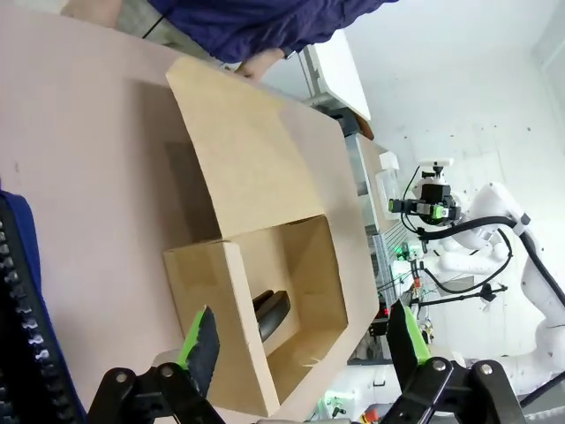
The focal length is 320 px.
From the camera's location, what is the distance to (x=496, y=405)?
0.218 ft

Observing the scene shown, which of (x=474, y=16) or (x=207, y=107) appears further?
(x=474, y=16)

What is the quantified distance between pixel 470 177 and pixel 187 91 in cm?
320.3

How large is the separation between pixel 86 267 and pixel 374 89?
11.164 ft

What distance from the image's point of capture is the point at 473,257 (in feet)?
5.137

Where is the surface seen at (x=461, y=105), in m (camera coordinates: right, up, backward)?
(1.791, 1.119, -2.738)

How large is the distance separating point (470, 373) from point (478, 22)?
3.041 m

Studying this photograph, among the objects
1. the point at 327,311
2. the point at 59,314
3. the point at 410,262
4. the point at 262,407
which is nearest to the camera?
the point at 59,314

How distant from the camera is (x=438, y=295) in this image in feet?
7.375

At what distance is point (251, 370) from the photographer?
0.272 m

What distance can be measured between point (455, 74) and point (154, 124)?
130.79 inches

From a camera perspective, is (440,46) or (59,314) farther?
(440,46)

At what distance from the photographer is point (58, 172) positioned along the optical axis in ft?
0.746

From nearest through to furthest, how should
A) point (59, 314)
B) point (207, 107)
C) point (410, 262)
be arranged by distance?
point (59, 314) < point (207, 107) < point (410, 262)

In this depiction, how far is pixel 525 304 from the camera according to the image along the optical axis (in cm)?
257.9

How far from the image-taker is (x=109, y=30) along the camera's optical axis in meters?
0.285

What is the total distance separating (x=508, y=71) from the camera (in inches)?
95.48

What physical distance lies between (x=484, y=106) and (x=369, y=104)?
4.036 ft

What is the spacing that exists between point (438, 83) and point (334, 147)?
106.85 inches

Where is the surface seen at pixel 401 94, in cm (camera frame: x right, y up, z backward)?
(122.9, 126.7, -301.0)

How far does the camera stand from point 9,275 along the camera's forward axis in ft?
0.368

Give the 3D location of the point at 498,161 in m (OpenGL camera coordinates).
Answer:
(2.142, 0.554, -2.649)
